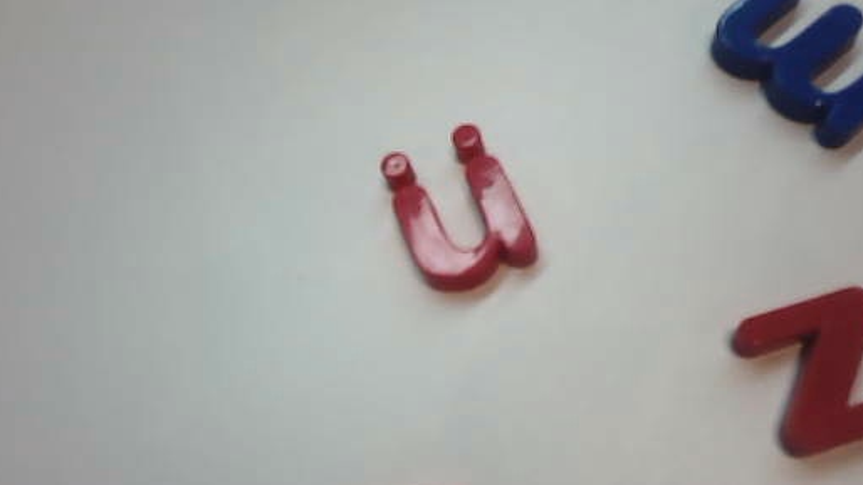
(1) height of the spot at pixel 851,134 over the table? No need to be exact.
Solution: 0 inches.
